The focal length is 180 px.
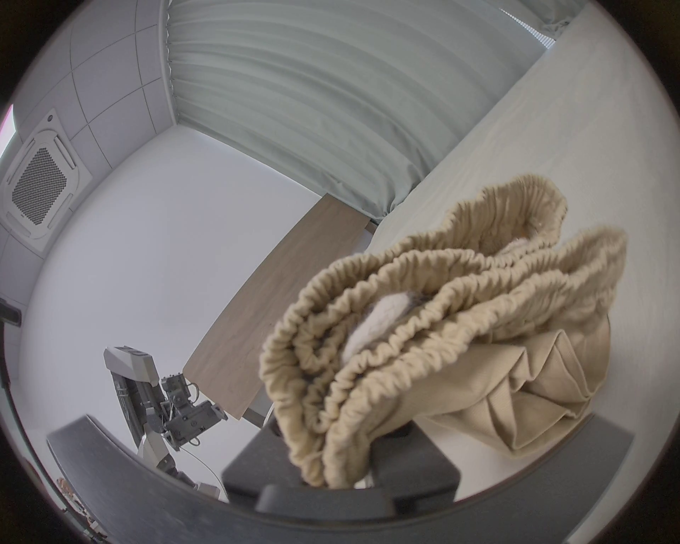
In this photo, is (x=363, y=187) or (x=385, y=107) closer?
(x=385, y=107)

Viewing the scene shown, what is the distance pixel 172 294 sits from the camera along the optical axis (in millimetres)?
835

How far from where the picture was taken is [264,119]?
995 mm

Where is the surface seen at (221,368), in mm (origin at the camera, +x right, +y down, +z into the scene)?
(-595, 482, 766)

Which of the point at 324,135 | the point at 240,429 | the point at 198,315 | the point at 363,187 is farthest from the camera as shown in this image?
the point at 363,187

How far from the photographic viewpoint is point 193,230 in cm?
100.2

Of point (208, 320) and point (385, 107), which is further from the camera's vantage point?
point (208, 320)

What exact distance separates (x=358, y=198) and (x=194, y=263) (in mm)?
1174

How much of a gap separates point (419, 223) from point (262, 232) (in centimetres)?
96.9

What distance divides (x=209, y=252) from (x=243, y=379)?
2.509 ft

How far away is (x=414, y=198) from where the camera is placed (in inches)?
32.47

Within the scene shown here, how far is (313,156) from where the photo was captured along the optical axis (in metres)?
1.128

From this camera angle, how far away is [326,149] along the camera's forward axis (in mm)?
1054

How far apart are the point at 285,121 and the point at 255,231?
77.0 cm

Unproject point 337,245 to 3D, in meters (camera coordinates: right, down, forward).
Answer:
(-0.010, -0.174, 1.188)

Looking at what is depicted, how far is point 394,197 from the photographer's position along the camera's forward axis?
1.123 meters

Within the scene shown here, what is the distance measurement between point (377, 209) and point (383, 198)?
119mm

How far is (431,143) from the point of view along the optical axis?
748mm

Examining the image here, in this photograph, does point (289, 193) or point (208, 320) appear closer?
point (208, 320)

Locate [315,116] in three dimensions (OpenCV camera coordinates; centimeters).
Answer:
(-14.4, -93.1, 88.4)

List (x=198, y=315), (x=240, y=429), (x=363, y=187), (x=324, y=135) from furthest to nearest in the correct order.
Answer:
(x=363, y=187) → (x=324, y=135) → (x=198, y=315) → (x=240, y=429)

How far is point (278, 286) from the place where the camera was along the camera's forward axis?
3.279 feet

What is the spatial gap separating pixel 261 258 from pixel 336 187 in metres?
0.725
